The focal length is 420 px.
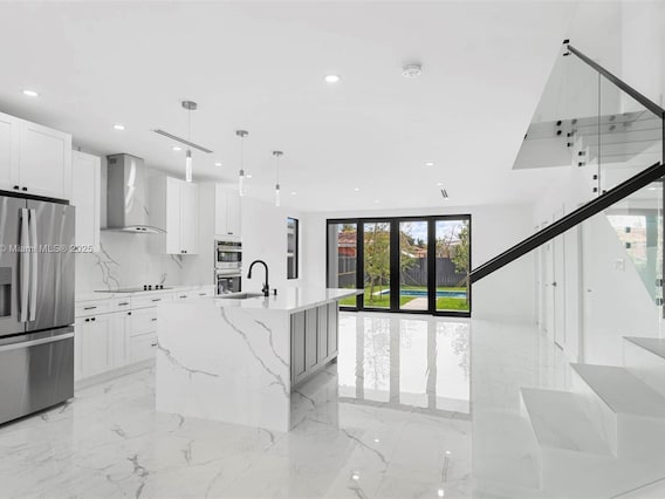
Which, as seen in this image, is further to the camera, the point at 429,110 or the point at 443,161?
the point at 443,161

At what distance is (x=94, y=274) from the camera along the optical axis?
472cm

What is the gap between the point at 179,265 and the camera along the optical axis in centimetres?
606

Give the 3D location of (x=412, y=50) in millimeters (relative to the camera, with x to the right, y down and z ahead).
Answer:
(474, -1178, 2523)

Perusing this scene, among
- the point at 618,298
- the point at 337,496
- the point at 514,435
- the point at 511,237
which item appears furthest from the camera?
the point at 511,237

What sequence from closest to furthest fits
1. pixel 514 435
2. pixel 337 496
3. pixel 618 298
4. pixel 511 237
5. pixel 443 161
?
pixel 337 496 → pixel 514 435 → pixel 618 298 → pixel 443 161 → pixel 511 237

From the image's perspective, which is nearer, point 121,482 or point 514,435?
point 121,482

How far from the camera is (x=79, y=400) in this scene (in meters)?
3.74

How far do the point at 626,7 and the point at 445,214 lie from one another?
5.98 metres

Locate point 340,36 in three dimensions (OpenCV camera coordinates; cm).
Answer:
(4, -119, 236)

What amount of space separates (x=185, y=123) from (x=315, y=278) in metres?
6.75

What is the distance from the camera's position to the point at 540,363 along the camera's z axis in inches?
209

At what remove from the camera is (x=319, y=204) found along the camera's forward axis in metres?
8.84

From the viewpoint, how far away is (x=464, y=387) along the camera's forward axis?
4238 mm

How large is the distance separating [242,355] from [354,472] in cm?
125

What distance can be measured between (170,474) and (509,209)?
8325 mm

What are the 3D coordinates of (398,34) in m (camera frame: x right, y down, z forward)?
(0.36, -1.19, 2.35)

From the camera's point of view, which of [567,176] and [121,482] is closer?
[121,482]

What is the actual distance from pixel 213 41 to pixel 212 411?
2.66 metres

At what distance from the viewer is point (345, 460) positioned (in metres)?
2.64

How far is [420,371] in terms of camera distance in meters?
4.79

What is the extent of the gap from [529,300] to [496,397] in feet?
15.1

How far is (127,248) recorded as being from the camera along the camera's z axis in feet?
17.0
